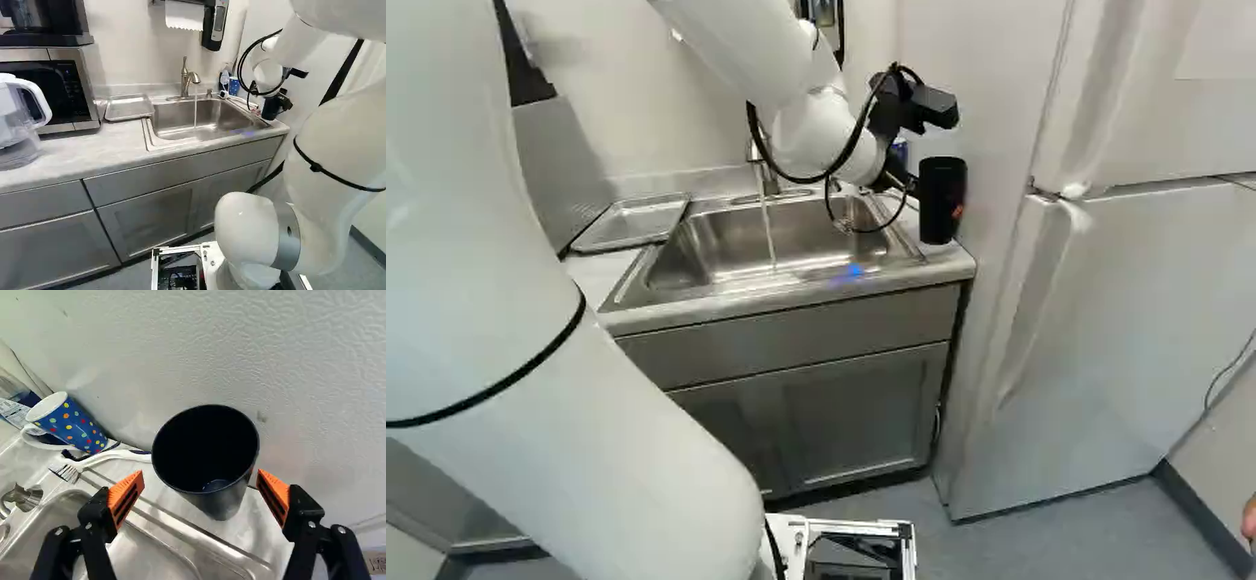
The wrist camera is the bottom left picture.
Is the spot at pixel (73, 387) set back farther from the camera than the spot at pixel (310, 419)? Yes or no? Answer: yes
Is the panel at (289, 375) set back farther from the camera than the spot at pixel (295, 463)? Yes or no? Answer: no
Is the spot at pixel (319, 430) set back farther from the camera than the spot at pixel (304, 367)? Yes or no? Answer: yes
Is the spot at pixel (286, 478) set back farther from the camera than the spot at pixel (230, 297)? Yes or no? Answer: yes
